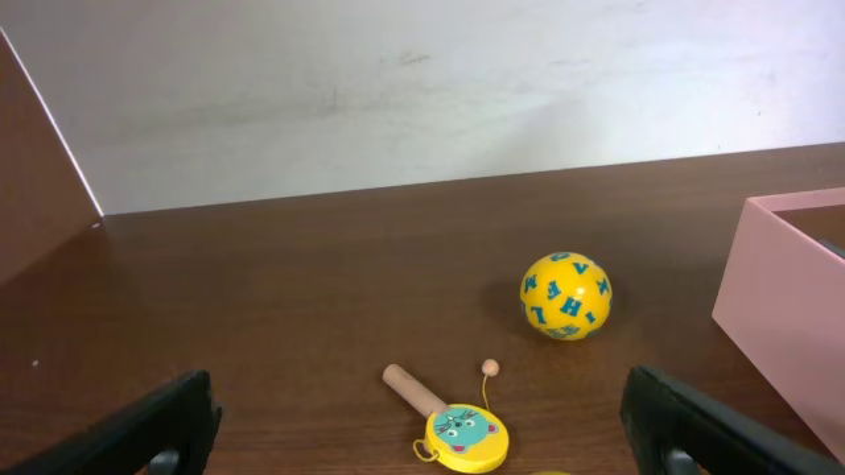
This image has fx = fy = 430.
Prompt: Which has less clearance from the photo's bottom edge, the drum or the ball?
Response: The drum

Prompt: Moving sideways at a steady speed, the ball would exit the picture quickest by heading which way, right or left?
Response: Right

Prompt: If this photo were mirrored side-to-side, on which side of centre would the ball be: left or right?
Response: Left

